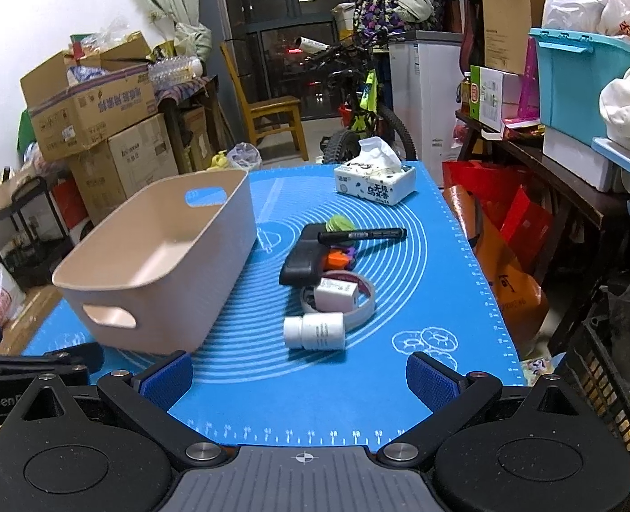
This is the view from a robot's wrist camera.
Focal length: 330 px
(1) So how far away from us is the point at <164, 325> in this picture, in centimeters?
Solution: 31.2cm
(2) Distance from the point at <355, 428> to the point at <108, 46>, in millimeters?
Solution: 2109mm
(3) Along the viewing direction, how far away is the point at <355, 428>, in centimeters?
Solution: 26.3cm
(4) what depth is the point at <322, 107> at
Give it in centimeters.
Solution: 322.3cm
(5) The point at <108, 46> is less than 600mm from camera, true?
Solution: no
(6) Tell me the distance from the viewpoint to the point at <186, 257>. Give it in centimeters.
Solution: 31.1cm
